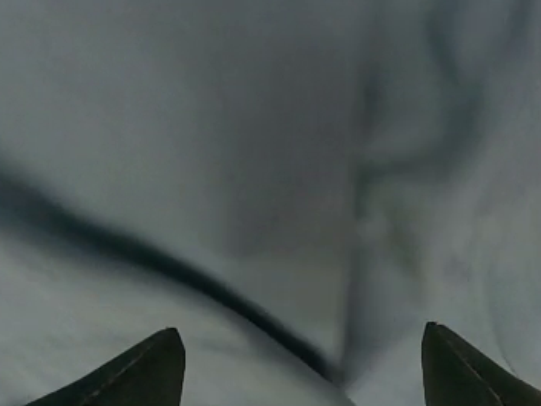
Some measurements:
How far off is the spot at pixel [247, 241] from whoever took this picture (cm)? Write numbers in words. Eighteen centimetres
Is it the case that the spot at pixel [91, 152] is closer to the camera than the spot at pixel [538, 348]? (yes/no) Yes
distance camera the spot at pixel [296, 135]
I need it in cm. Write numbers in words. Sixteen centimetres
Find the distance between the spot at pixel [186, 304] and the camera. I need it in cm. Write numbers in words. Nineteen centimetres
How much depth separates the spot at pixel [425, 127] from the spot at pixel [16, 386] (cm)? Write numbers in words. Four centimetres
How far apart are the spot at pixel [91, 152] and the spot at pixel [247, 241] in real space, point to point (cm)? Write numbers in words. Five centimetres
